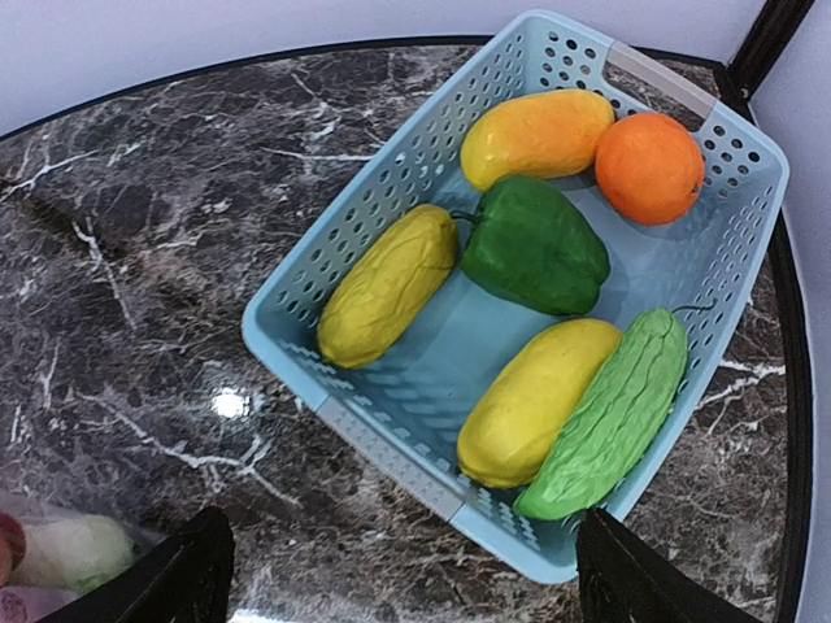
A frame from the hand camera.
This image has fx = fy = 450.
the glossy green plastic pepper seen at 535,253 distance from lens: 23.2 centimetres.
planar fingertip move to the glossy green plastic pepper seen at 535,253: 7.0 centimetres to the right; 1.6 centimetres up.
